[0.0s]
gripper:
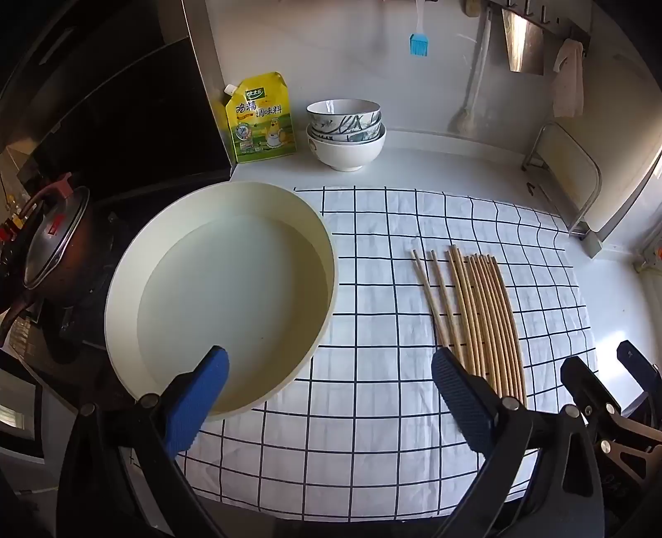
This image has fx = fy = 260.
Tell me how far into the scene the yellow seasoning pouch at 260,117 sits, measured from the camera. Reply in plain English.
The yellow seasoning pouch at 260,117 sits about 406 mm away.
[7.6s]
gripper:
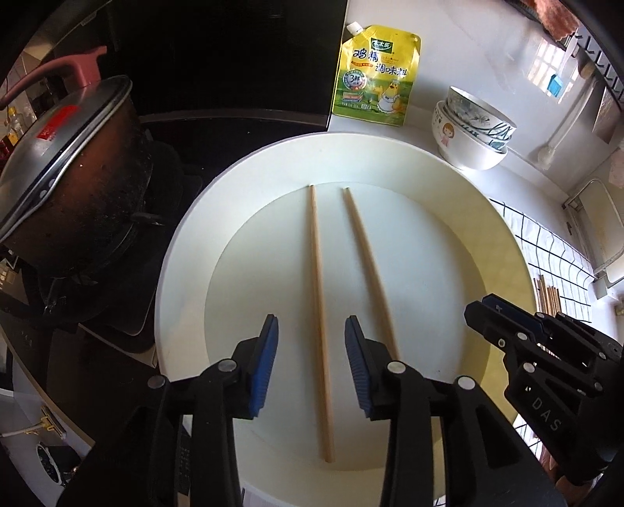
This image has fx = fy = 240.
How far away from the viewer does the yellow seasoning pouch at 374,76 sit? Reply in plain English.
It's roughly 285 mm from the lens.
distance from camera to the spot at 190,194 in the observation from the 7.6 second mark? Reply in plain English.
Estimated at 213 mm.
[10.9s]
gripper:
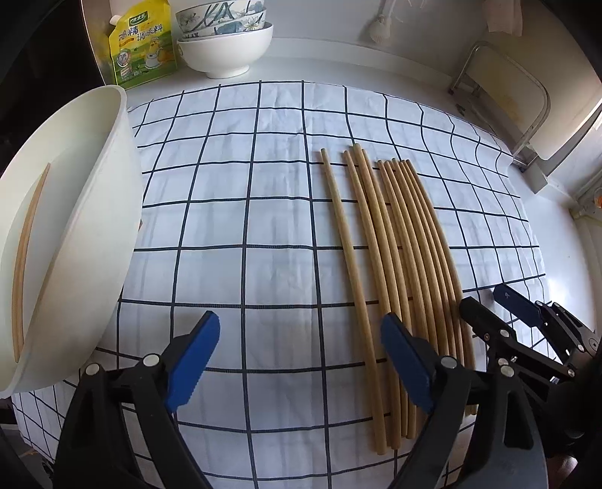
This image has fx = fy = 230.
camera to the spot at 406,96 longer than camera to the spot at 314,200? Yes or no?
Yes
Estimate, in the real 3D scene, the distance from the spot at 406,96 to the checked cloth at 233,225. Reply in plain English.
Around 342 mm, point to point.
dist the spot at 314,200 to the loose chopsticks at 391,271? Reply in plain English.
About 76 mm.
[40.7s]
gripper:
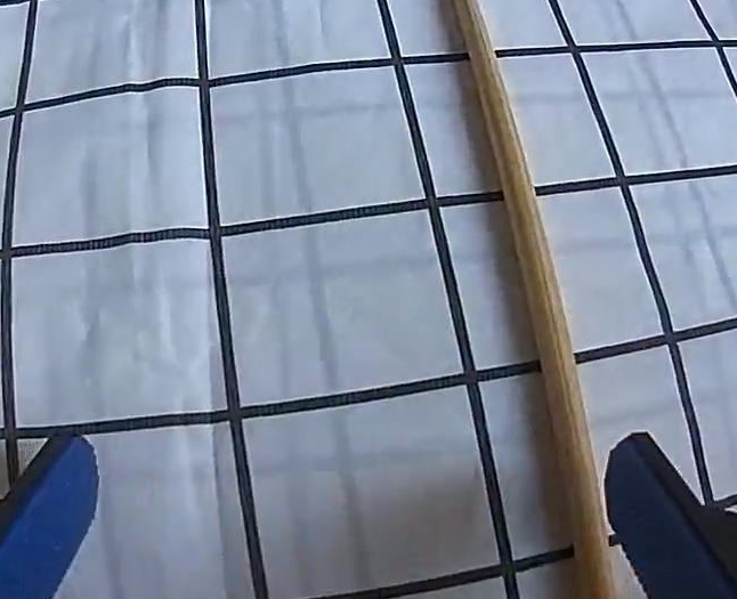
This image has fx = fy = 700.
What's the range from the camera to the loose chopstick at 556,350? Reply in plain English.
Around 140 mm.
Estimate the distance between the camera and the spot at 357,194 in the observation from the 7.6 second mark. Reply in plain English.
Estimated at 228 mm.
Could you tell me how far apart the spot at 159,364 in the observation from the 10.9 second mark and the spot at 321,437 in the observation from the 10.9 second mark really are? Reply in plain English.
Roughly 106 mm.
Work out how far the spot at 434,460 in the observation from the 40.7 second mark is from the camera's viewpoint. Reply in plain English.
Estimated at 135 mm.
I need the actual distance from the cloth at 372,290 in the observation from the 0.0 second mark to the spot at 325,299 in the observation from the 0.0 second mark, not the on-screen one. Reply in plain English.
roughly 65 mm
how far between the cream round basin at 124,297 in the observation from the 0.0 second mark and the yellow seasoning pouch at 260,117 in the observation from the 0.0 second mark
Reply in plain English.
roughly 393 mm
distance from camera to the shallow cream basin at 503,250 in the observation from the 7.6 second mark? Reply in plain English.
That's 176 mm.
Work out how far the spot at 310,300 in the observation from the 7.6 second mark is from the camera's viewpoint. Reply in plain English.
Somewhere near 181 mm.
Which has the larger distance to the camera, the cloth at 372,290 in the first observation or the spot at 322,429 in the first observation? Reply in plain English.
I'd go with the cloth at 372,290 in the first observation.
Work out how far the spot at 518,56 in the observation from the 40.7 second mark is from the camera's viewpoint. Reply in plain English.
The camera is 167 mm from the spot at 518,56 in the observation from the 40.7 second mark.
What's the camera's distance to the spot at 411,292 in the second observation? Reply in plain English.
Approximately 192 mm.
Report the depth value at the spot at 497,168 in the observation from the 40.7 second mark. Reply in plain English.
156 mm, roughly.
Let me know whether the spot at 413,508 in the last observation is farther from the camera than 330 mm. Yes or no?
No
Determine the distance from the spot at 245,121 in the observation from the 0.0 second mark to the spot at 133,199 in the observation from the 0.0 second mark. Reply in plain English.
Around 334 mm.
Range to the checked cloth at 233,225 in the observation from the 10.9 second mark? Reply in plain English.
It's 155 mm away.
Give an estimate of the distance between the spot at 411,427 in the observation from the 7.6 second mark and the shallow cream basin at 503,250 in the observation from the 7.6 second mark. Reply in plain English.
Approximately 210 mm.
